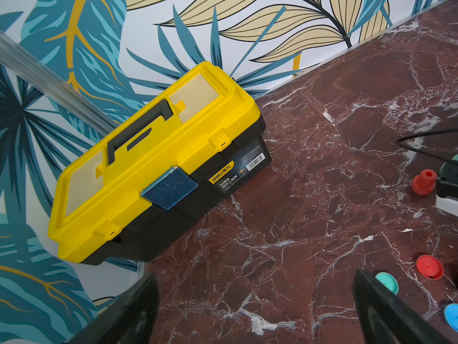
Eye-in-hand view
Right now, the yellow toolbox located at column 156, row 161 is 9 inches from the gripper tips.
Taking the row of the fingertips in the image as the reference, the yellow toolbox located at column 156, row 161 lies above it.
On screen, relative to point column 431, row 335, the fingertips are higher.
